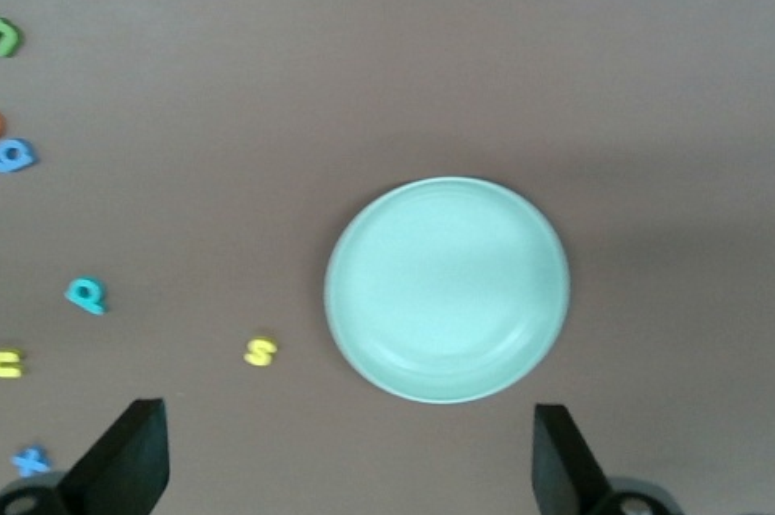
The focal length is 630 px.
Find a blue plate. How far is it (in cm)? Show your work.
Position in the image: (448, 272)
Edge pixels: (326, 290), (567, 290)
Size in the image = 567 - 326 = 241 px
Real size ~ 19.9 cm
Distance from the camera = focal length * real size / size in the image = 630 * 19.9 / 241 = 52.0 cm
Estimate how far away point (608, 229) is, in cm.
52.8
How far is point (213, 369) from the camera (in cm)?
54.8
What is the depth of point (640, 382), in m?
0.560
